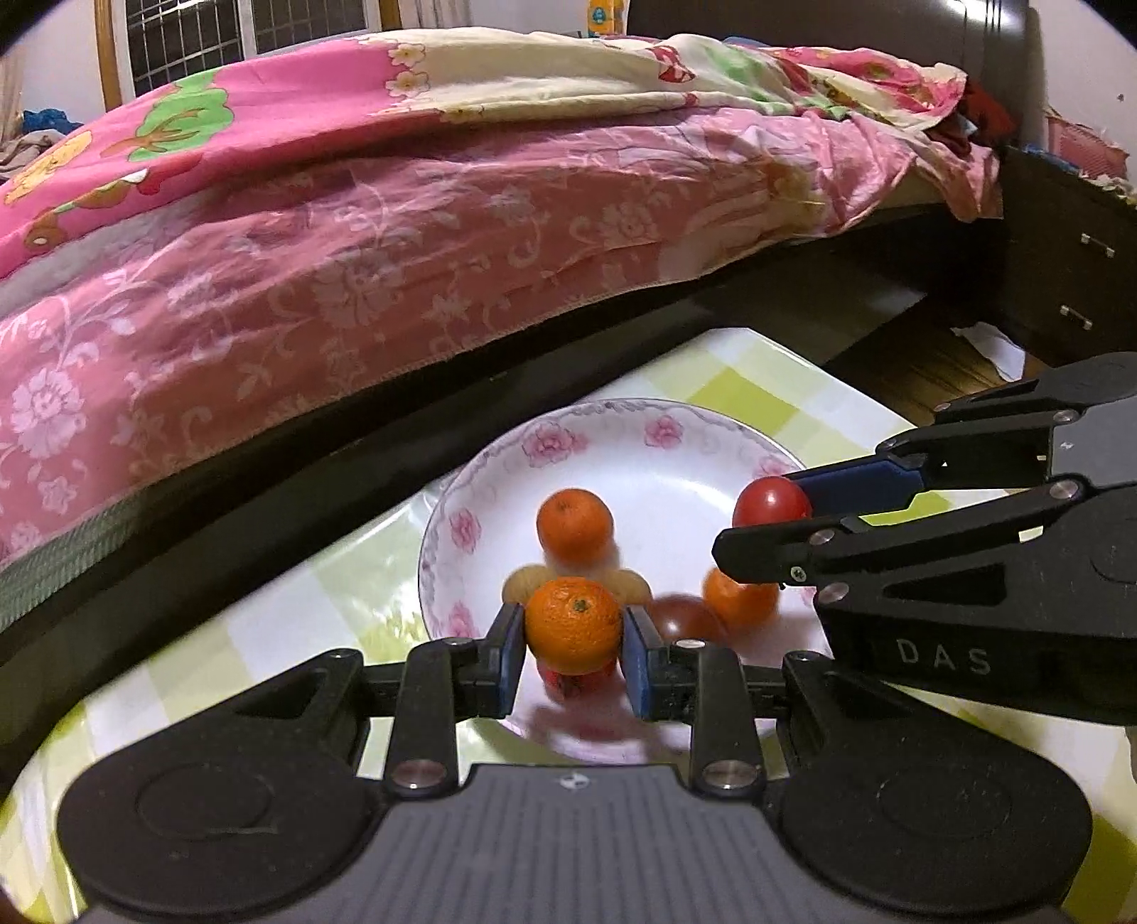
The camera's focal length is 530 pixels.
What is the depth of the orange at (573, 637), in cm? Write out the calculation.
Physical span: about 2.8 cm
Endpoints: (573, 577), (573, 675)
Span in pixels = 675 - 577 = 98 px
Depth = focal length * physical span / span in pixels = 530 * 2.8 / 98 = 15.1 cm
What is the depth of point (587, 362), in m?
0.309
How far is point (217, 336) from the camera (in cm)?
18.4
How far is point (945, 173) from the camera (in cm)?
54.2
